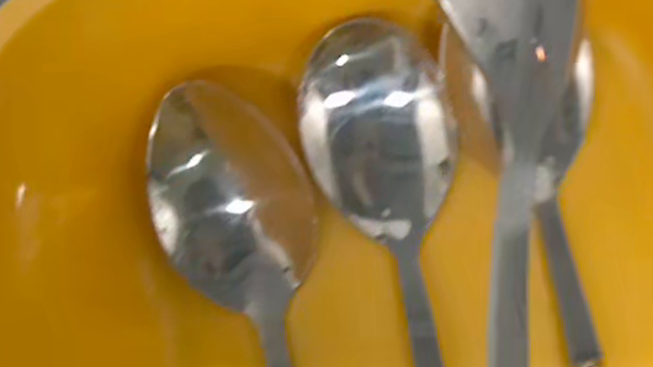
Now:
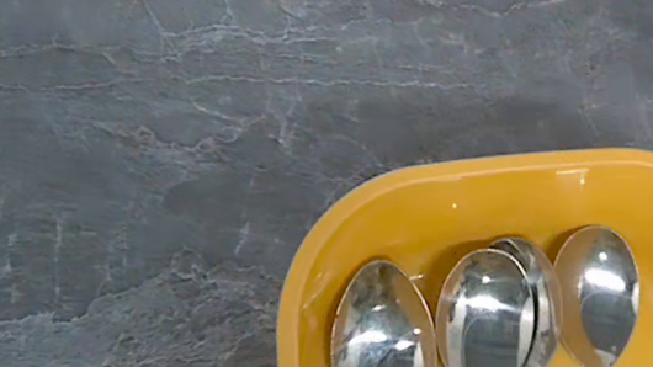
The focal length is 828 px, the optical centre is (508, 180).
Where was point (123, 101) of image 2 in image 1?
out of view
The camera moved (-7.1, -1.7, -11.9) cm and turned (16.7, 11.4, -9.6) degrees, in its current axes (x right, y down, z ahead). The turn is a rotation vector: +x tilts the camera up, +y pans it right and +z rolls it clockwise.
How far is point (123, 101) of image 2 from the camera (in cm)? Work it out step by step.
In image 1: out of view, so can't triangulate
Depth ≈ 32.0 cm
